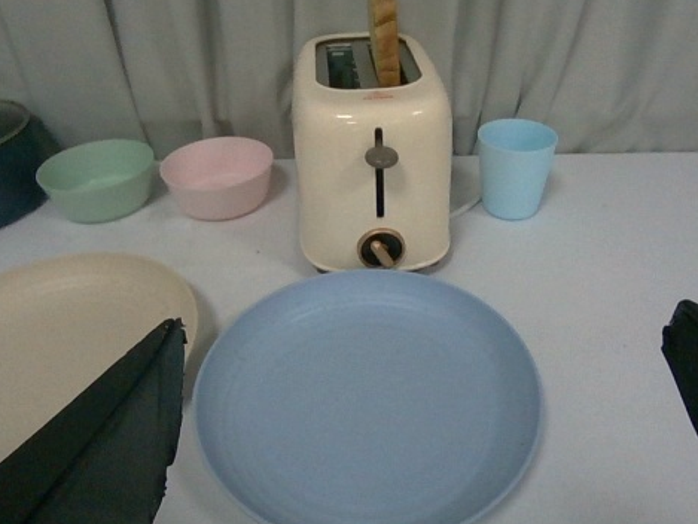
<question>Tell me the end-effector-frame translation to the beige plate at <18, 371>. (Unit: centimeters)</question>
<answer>25.6 centimeters left, 26.3 centimeters down, 23.2 centimeters forward</answer>
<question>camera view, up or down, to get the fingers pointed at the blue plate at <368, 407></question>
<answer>down</answer>
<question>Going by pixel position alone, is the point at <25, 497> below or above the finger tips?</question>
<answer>below</answer>
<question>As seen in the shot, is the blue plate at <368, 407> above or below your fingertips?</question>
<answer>below</answer>
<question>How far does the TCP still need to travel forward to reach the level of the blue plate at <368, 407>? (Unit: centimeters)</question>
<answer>20.0 centimeters</answer>
